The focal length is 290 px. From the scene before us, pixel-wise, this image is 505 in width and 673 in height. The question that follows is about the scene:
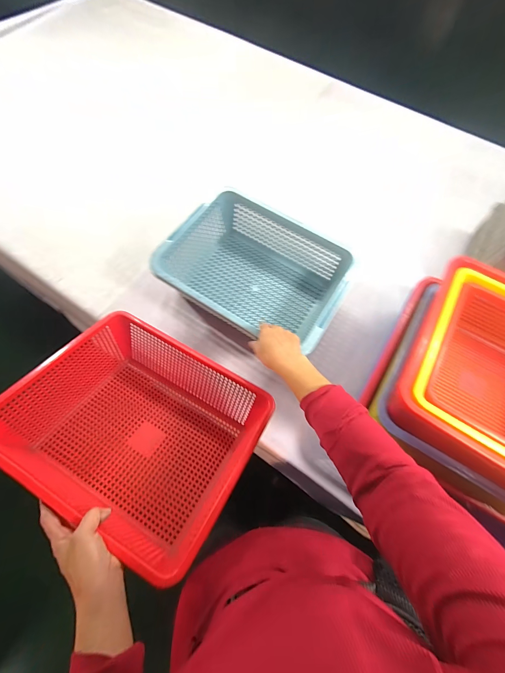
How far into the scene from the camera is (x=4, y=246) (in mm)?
780

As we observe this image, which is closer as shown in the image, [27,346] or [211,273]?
[211,273]

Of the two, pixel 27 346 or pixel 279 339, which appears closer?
pixel 279 339

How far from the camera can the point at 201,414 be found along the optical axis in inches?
24.08

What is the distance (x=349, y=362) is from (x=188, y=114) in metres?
1.08

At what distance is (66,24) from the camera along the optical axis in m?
1.21

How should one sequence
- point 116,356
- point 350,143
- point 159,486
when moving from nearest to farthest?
point 159,486 → point 116,356 → point 350,143

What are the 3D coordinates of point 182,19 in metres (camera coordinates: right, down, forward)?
(-0.294, -1.337, 1.201)

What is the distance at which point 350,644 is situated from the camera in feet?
0.56

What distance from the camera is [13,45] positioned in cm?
116.6

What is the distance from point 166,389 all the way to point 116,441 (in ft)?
0.45

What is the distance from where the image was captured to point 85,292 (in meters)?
0.73

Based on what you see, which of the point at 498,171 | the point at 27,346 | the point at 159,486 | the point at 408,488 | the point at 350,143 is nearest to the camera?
the point at 408,488

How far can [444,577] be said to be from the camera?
200 millimetres

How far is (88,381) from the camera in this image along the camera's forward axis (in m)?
0.59

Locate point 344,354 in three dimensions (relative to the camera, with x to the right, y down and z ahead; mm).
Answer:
(222, 43, 686)

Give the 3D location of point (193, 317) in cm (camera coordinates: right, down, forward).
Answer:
(-14.8, -4.8, 71.2)

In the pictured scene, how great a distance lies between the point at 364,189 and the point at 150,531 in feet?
3.81

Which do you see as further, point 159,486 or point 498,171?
point 498,171

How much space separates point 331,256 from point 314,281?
8.5 cm

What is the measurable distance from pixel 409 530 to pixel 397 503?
0.03m

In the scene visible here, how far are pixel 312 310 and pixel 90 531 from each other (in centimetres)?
58.6

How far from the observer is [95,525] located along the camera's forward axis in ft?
1.17
